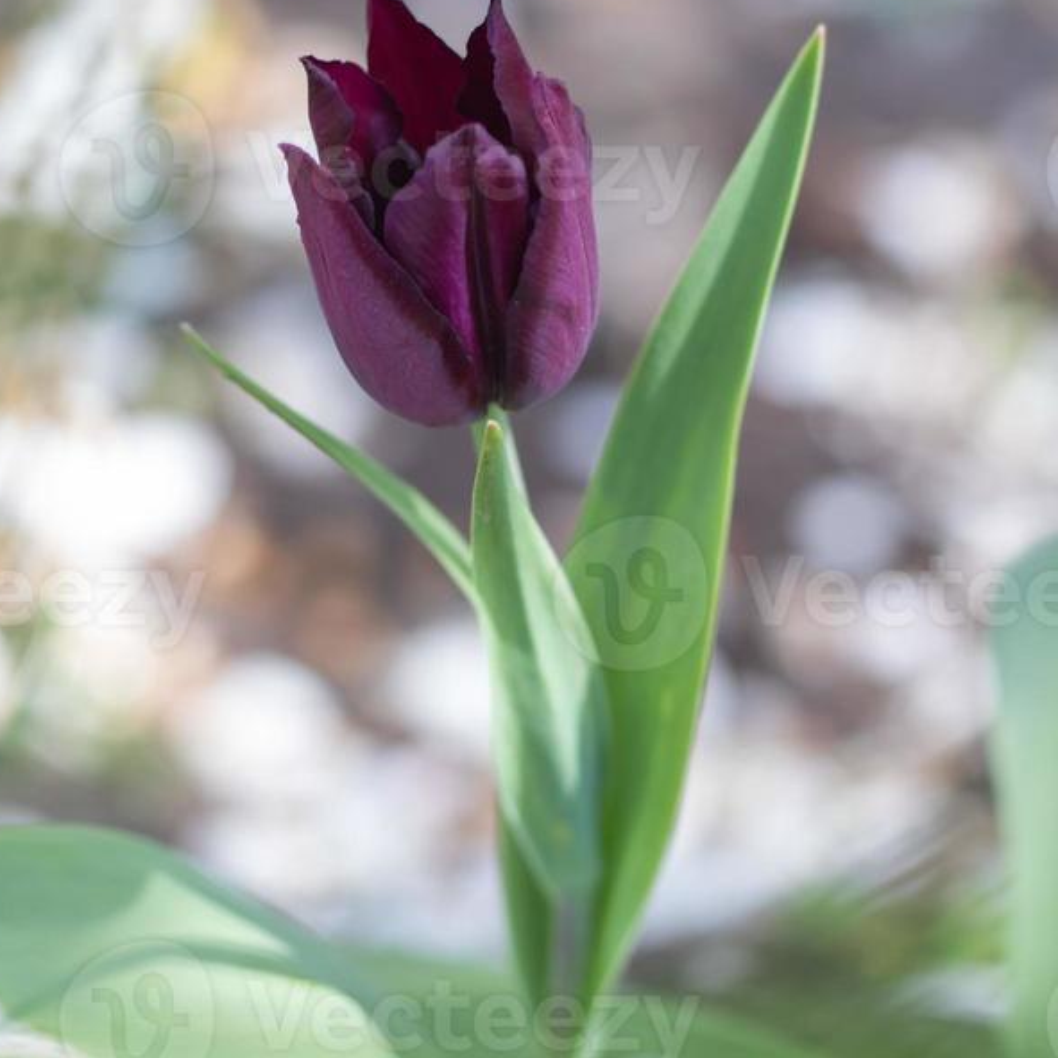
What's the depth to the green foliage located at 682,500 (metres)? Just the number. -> 0.386
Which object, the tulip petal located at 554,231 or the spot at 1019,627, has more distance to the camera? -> spot at 1019,627
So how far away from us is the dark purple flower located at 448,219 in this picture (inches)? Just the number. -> 13.5
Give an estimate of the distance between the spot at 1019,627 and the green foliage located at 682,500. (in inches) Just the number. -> 3.9
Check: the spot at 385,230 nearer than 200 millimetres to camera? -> No
